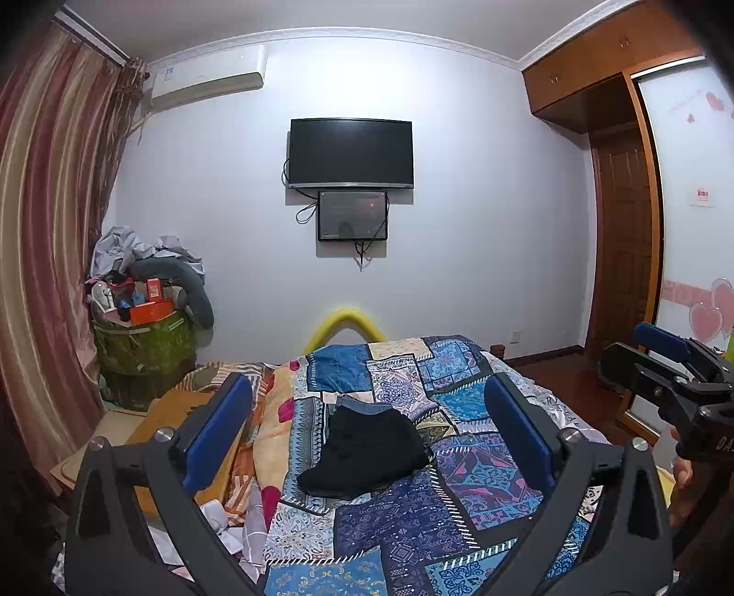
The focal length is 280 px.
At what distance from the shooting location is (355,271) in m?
1.662

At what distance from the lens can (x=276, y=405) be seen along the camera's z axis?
2.534ft

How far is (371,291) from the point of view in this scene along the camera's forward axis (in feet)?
5.584

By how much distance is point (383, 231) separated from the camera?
61.72 inches

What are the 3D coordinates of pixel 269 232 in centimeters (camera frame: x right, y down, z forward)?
(-56.5, -36.6, 154.2)

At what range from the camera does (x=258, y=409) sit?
0.855 metres

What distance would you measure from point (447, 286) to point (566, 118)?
1719 mm

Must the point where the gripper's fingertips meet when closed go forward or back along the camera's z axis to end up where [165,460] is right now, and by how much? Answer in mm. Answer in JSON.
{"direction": "back", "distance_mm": 78}

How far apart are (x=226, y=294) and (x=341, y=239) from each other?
0.779m

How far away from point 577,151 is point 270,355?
294.2cm

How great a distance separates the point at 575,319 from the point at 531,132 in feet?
5.412

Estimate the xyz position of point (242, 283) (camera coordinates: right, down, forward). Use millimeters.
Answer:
(-747, -76, 1573)

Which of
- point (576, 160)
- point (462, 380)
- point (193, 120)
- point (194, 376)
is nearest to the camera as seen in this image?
point (462, 380)

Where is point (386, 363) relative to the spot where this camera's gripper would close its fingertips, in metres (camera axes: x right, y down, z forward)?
(0.062, 0.192, 0.793)

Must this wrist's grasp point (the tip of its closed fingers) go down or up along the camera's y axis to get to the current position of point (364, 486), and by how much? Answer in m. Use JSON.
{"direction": "down", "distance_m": 0.330}

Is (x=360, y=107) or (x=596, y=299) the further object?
(x=596, y=299)

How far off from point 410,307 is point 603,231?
5.922ft

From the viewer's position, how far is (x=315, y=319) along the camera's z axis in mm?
1684

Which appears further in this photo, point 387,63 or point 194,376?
point 387,63

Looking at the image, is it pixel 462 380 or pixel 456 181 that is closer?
pixel 462 380

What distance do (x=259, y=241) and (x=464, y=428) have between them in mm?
1441

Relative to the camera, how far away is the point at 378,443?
21.56 inches

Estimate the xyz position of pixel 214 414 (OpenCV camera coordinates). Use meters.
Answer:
(-0.051, 0.040, 0.079)

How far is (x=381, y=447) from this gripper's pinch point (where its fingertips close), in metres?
0.495

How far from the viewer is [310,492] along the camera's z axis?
17.61 inches

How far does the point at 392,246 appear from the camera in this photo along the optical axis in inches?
65.42

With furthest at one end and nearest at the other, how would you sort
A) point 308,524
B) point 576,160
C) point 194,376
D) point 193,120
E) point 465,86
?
point 576,160 > point 465,86 > point 193,120 > point 194,376 > point 308,524
